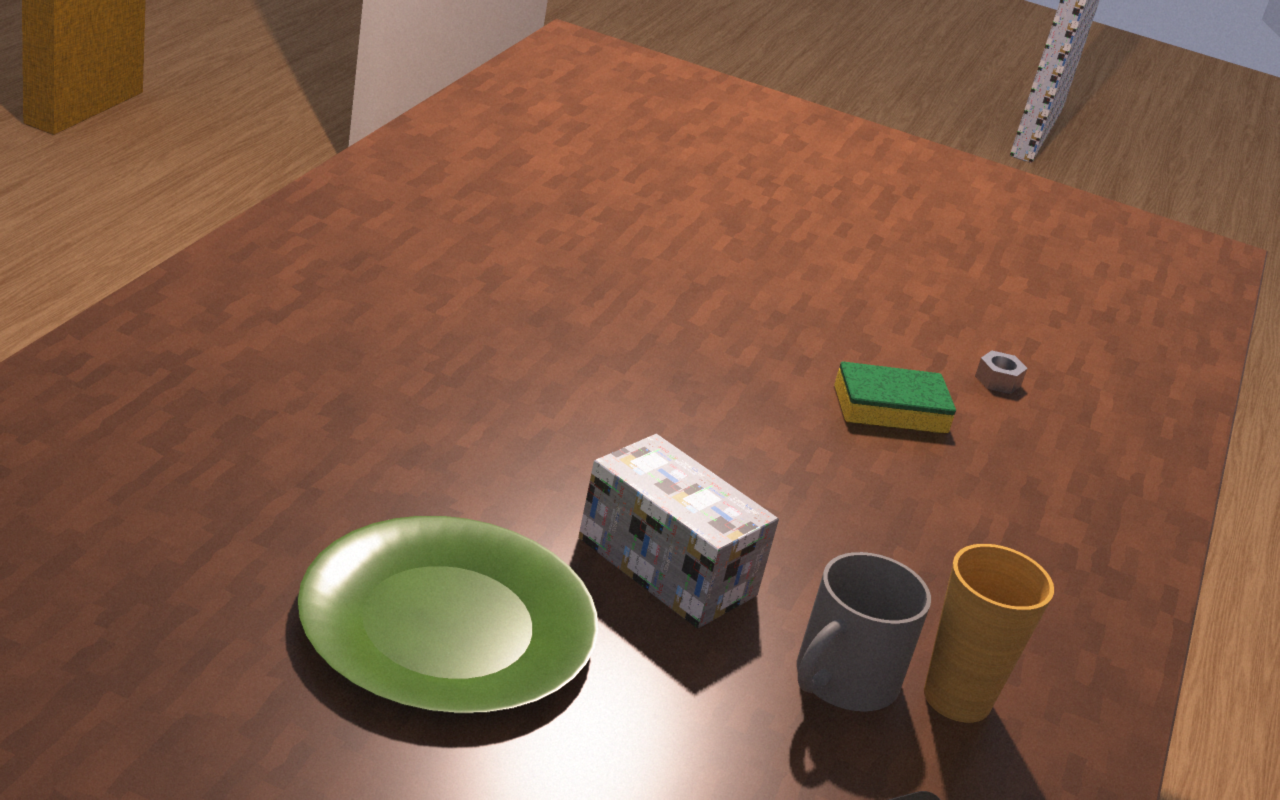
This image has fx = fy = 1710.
camera to the mug at pixel (856,642) distance pls
In cm, please. Reply in plain English.
Answer: The z-distance from the camera to the mug at pixel (856,642) is 115cm.
What is the distance between the camera and the nut at pixel (1001,372)? In cm, please. Reply in plain English.
Answer: Looking through the camera, the nut at pixel (1001,372) is about 158cm away.
From this vantage point, how far off is the sponge at pixel (894,397)? In cm, please. Reply in plain English.
Answer: The range from the camera to the sponge at pixel (894,397) is 149cm.
Say how much deeper pixel (821,32) sits than the cup at pixel (984,628). In cm, please. Reply in plain English.
Answer: With the cup at pixel (984,628) set to zero depth, pixel (821,32) sits at 381cm.
